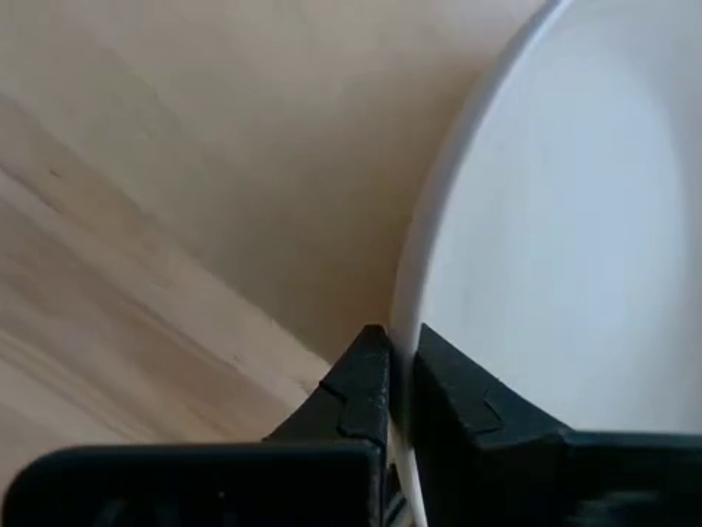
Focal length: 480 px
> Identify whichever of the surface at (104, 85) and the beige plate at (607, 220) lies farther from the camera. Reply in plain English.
Ranking the surface at (104, 85) and the beige plate at (607, 220) by depth, the farther comes out as the surface at (104, 85).
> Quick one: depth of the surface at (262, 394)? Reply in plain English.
The surface at (262, 394) appears at a camera distance of 0.291 m.
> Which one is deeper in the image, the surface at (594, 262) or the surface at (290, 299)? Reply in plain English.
Checking the surface at (290, 299) against the surface at (594, 262), the farther from the camera turns out to be the surface at (290, 299).
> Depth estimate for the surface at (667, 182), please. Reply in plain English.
The surface at (667, 182) lies at roughly 0.179 m from the camera.
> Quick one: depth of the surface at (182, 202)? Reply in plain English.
The surface at (182, 202) sits 0.250 m from the camera.
